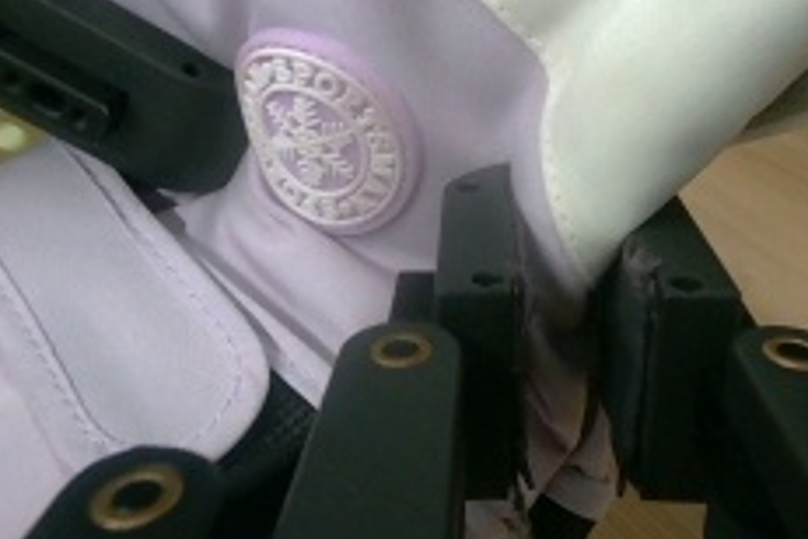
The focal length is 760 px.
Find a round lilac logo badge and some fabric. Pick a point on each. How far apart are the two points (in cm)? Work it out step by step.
Round lilac logo badge: at (323, 134), depth ≈ 9.5 cm
Fabric: at (561, 306), depth ≈ 9.5 cm
Gap in the image plane ≈ 3.7 cm
Depth gap = 9.5 - 9.5 = 0.0 cm
Straight-line distance = √(gap in the image plane² + depth gap²) = √(3.7² + 0.0²) = 3.7 cm
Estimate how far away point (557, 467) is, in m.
0.10
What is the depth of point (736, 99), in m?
0.08
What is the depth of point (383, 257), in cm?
9.9
